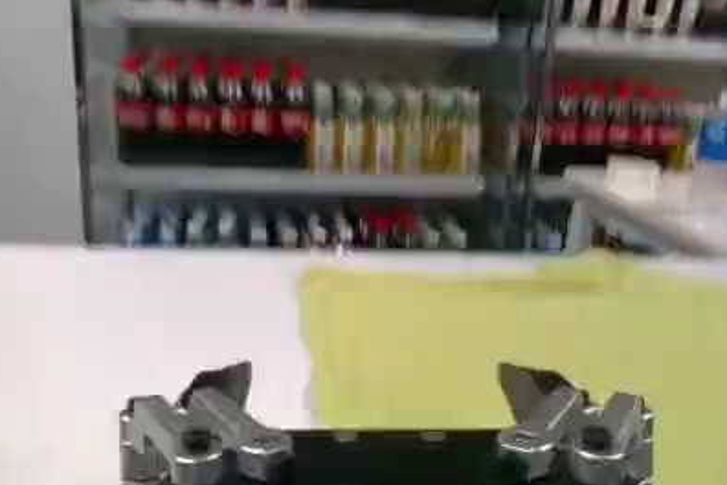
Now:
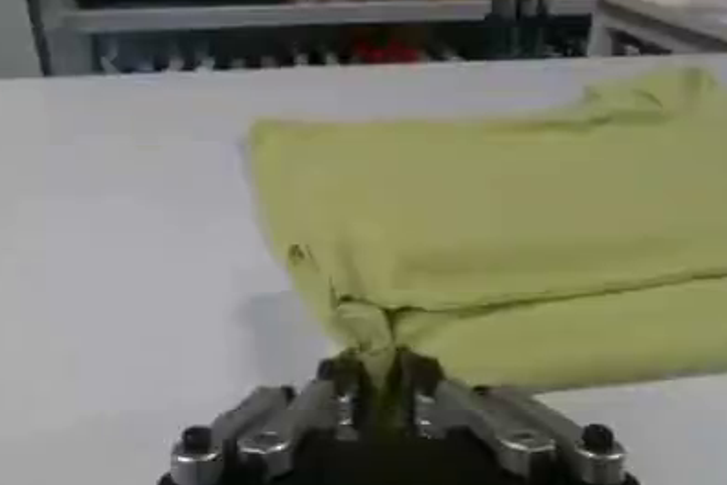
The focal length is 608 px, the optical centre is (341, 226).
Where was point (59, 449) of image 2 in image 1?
out of view
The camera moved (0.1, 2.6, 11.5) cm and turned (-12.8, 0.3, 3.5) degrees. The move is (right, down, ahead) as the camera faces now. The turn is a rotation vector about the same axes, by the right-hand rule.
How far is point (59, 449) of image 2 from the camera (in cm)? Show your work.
In image 1: out of view, so can't triangulate
Depth by eye ≈ 19.5 cm
